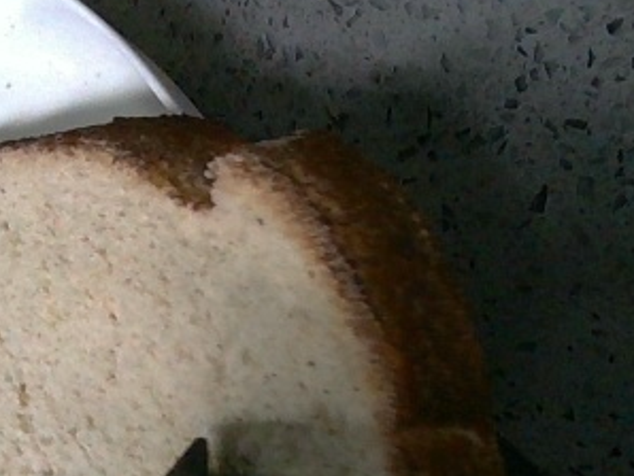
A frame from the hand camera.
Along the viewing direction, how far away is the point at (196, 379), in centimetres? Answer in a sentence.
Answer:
The depth is 10.0 centimeters.
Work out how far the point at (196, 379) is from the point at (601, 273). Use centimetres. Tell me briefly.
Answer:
Around 5.3 centimeters.
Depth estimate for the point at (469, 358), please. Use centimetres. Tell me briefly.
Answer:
8.1 centimeters.
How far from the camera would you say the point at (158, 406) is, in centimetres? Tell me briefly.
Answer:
10.7 centimeters, roughly.
